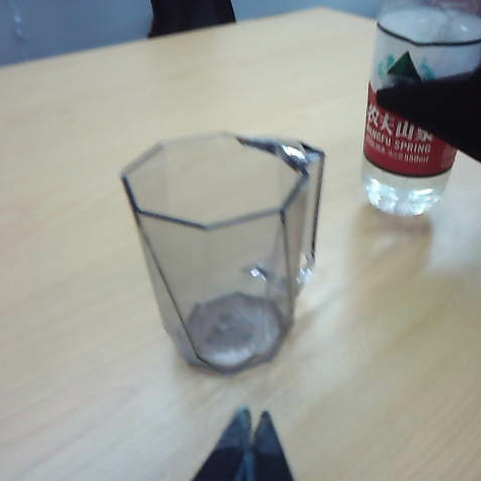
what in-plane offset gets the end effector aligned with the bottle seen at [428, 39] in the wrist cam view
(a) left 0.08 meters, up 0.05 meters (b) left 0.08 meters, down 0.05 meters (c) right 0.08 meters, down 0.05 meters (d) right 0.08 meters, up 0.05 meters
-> d
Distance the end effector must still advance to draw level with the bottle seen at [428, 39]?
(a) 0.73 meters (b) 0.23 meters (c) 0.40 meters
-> b
